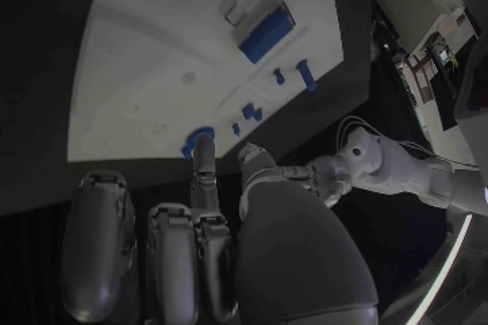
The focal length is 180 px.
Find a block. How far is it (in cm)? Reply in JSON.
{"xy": [266, 33], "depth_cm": 17.4}
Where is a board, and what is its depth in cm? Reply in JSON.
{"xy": [161, 57], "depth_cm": 17.9}
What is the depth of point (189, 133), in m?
0.35
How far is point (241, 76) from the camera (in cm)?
27.5
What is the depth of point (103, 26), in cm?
11.4
